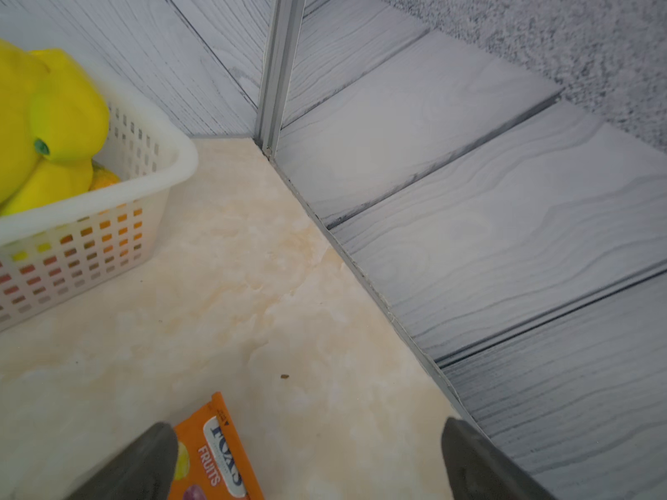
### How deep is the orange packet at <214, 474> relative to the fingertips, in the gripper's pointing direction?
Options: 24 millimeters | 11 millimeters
24 millimeters

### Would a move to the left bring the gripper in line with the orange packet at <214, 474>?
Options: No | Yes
Yes

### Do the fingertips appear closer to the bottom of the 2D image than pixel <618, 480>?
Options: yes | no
no

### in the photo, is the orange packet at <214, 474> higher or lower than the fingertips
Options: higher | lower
lower

